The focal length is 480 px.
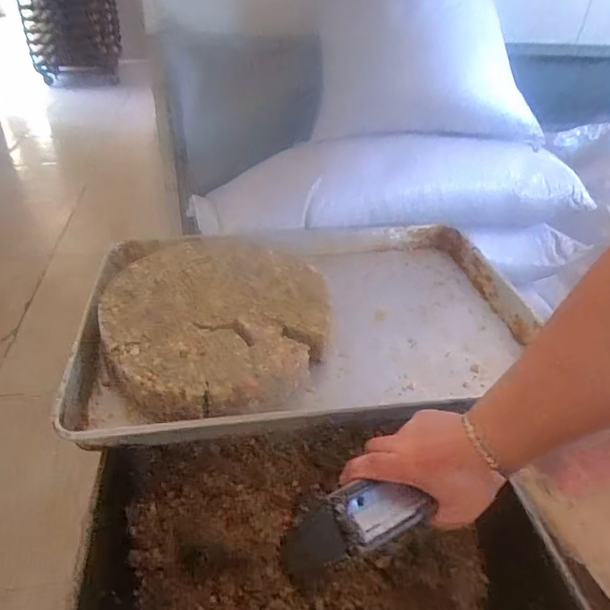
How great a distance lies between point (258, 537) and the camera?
57.5 cm

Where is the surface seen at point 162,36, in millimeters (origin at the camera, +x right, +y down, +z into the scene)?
(-306, -576, 1020)

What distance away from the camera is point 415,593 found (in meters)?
0.560

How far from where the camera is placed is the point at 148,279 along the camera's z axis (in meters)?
0.676

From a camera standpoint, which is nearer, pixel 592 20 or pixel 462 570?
pixel 462 570

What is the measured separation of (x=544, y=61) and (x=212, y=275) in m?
0.990

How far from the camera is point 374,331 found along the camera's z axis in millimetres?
701

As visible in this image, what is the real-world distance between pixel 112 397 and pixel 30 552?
841mm

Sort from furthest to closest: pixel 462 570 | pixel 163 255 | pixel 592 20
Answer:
pixel 592 20 → pixel 163 255 → pixel 462 570

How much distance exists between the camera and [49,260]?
210.3cm

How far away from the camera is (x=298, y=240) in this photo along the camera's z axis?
83.0 cm

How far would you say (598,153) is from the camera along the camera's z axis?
4.181 feet

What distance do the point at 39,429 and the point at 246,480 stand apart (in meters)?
1.085

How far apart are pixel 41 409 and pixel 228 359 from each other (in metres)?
1.197

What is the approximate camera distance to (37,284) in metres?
2.022

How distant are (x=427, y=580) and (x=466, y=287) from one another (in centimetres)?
43.3

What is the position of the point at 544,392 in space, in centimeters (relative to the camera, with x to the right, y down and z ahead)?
(18.6, 6.8, 36.8)

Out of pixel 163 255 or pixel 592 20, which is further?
pixel 592 20

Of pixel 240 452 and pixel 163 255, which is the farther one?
pixel 163 255

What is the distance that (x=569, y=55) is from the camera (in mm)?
1165

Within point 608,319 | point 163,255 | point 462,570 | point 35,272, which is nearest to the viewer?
point 608,319

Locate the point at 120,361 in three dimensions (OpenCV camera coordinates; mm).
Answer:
(-213, 65, 549)

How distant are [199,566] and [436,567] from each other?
0.966 feet
